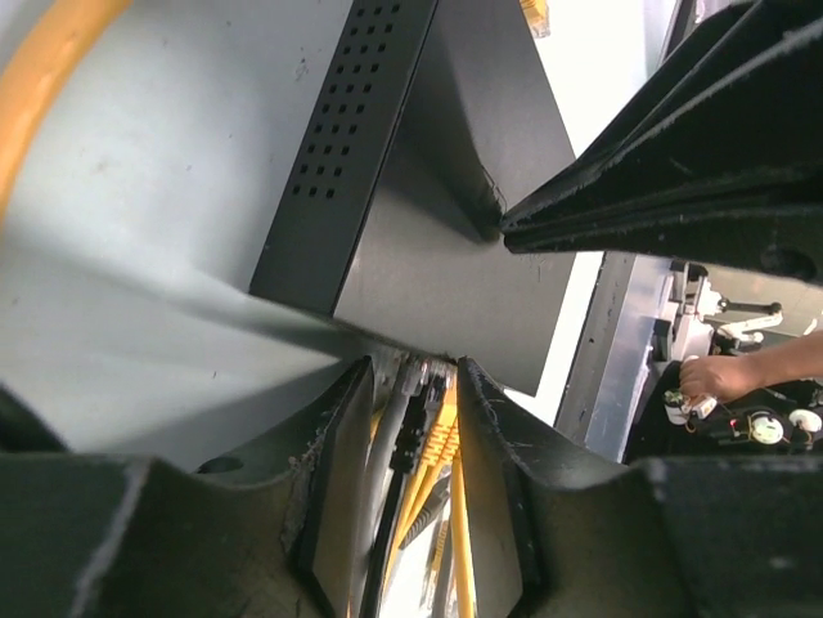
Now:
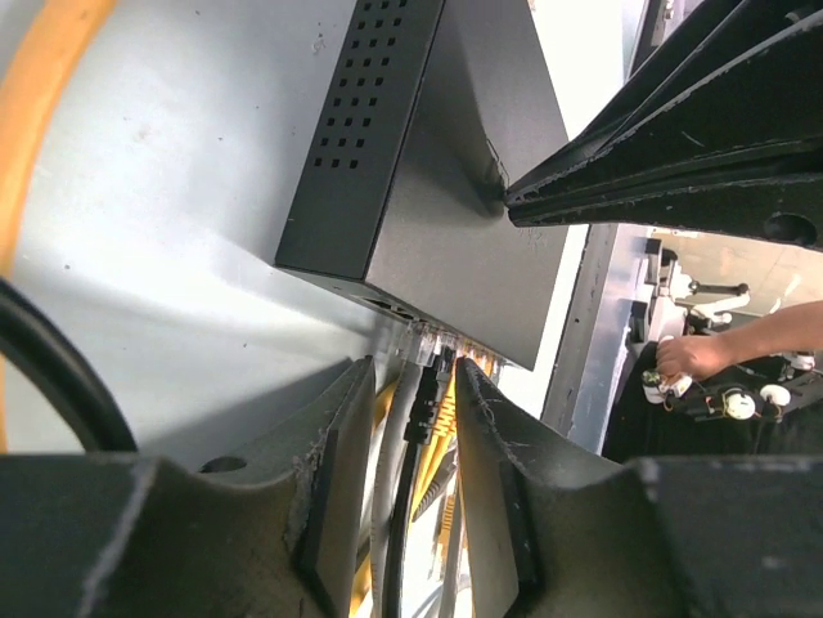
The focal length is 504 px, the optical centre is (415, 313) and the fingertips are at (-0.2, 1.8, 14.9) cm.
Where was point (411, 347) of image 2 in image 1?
[398, 375]
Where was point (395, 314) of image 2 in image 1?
[379, 341]
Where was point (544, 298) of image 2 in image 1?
[547, 325]
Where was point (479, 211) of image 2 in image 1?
[471, 238]
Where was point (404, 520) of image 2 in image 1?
[384, 553]
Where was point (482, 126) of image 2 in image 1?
[472, 154]
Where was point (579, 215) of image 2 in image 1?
[572, 243]
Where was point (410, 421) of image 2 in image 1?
[396, 449]
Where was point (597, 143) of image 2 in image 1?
[590, 169]
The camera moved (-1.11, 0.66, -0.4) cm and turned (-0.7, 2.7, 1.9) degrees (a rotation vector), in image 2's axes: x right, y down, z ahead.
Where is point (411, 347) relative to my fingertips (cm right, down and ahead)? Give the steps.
In image 1: (398, 375)
Lens distortion: small
With the camera's turn undone = (398, 375) rotated by (0.7, -2.7, -1.9) degrees = (376, 370)
Parallax in x = 376 - 411 = -35 px
Pixels from centre = 376 - 415 = -39 px
Depth = (focal length * move right - pixels from centre * move ahead) / parallax = (504 * (-1.11) - (-39) * (-0.4)) / (-35) = (-559.44 - 15.6) / (-35) = -575.04 / (-35) = 16.4 cm
Right of the camera = (x - centre x) * depth / focal length = (411 - 415) * 16.4 / 504 = -0.1 cm
Down from the camera = (y - centre y) * depth / focal length = (347 - 313) * 16.4 / 504 = 1.1 cm
From the fingertips = (right, down, depth) - fingertips = (-0.1, 1.1, 16.4) - (-0.2, 1.8, 14.9) = (0.1, -0.7, 1.5) cm
Between the fingers? maybe
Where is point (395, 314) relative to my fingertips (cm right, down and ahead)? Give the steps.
In image 1: (379, 341)
Lens distortion: small
With the camera's turn undone = (379, 341) rotated by (0.7, -2.7, -1.9) degrees = (356, 337)
Parallax in x = 356 - 395 = -39 px
Pixels from centre = 356 - 415 = -59 px
Depth = (focal length * move right - pixels from centre * move ahead) / parallax = (504 * (-1.11) - (-59) * (-0.4)) / (-39) = (-559.44 - 23.6) / (-39) = -583.04 / (-39) = 14.9 cm
Right of the camera = (x - centre x) * depth / focal length = (395 - 415) * 14.9 / 504 = -0.6 cm
Down from the camera = (y - centre y) * depth / focal length = (314 - 313) * 14.9 / 504 = 0.0 cm
From the fingertips = (right, down, depth) - fingertips = (-0.6, 0.0, 14.9) - (-0.2, 1.8, 14.9) = (-0.4, -1.8, 0.0) cm
Between the fingers? maybe
